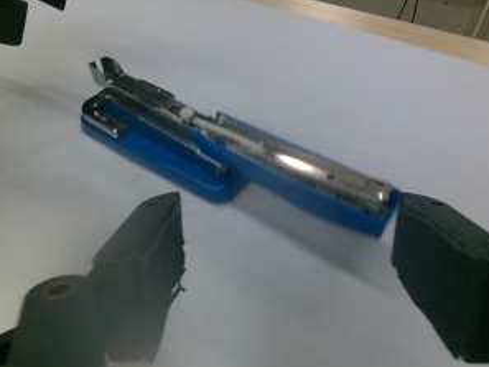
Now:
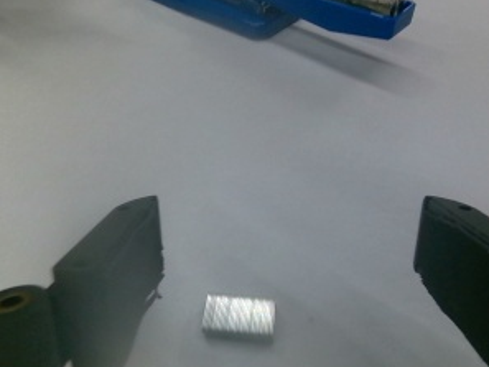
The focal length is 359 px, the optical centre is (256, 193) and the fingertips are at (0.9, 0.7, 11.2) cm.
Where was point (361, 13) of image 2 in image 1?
[350, 210]
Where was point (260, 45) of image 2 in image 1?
[221, 210]
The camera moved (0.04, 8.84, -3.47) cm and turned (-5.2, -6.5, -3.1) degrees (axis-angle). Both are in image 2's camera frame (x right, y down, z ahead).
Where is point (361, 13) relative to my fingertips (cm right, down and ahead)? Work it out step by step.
In image 1: (350, 210)
Lens distortion: small
Corrected for the turn = (350, 210) rotated by (5.2, 6.5, 3.1) degrees = (395, 184)
Parallax in y = 184 - 13 = 171 px
Pixels from centre = 184 - 193 = -9 px
Depth = (focal length * move down - pixels from centre * move ahead) / parallax = (359 * 8.84 - (-9) * (-3.47)) / 171 = (3173.56 - 31.23) / 171 = 3142.33 / 171 = 18.4 cm
Right of the camera = (x - centre x) * depth / focal length = (361 - 256) * 18.4 / 359 = 5.4 cm
Down from the camera = (y - centre y) * depth / focal length = (13 - 193) * 18.4 / 359 = -9.2 cm
From the fingertips = (right, down, depth) - fingertips = (5.4, -9.2, 18.4) - (0.9, 0.7, 11.2) = (4.5, -9.9, 7.2) cm
Between the fingers? no
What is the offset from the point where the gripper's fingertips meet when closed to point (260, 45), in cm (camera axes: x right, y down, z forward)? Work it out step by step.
In image 1: (221, 210)
Lens distortion: small
Corrected for the turn = (221, 210) rotated by (5.2, 6.5, 3.1) degrees = (262, 177)
Parallax in y = 177 - 45 = 132 px
Pixels from centre = 177 - 193 = -16 px
Depth = (focal length * move down - pixels from centre * move ahead) / parallax = (359 * 8.84 - (-16) * (-3.47)) / 132 = (3173.56 - 55.52) / 132 = 3118.04 / 132 = 23.6 cm
Right of the camera = (x - centre x) * depth / focal length = (260 - 256) * 23.6 / 359 = 0.3 cm
Down from the camera = (y - centre y) * depth / focal length = (45 - 193) * 23.6 / 359 = -9.7 cm
From the fingertips = (right, down, depth) - fingertips = (0.3, -9.7, 23.6) - (0.9, 0.7, 11.2) = (-0.6, -10.4, 12.4) cm
Between the fingers? no
